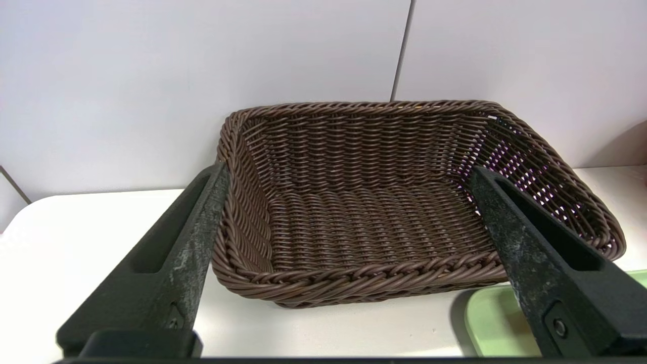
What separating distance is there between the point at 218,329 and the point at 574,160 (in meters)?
0.485

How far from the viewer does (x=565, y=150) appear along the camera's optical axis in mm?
425

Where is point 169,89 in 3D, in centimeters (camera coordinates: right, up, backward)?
(-14.4, 8.9, -30.4)

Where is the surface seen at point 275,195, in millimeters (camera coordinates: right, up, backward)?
(-52, -13, -362)

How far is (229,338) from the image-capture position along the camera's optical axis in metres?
0.263

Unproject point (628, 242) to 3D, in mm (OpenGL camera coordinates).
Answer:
(336, -64, -356)

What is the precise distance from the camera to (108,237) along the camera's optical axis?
1.082ft

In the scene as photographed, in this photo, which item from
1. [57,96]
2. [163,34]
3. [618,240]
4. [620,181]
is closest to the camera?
[618,240]

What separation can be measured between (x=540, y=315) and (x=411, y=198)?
0.292 metres

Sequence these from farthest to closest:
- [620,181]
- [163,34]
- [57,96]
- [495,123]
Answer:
[620,181] → [495,123] → [57,96] → [163,34]

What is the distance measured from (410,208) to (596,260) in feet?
0.935

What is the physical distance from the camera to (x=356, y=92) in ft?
1.078

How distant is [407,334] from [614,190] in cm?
36.1

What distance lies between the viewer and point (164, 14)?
0.262 metres

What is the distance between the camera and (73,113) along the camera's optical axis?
30.7 cm

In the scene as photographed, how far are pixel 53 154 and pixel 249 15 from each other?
25.3 cm

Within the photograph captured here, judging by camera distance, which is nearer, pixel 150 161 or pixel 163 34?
pixel 163 34

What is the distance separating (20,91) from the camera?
28.8 centimetres

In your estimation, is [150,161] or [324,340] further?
[150,161]

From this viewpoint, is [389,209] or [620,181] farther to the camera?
[620,181]

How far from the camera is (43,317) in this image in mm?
269

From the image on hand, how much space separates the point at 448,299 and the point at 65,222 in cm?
39.6

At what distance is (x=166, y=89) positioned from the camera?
303 mm
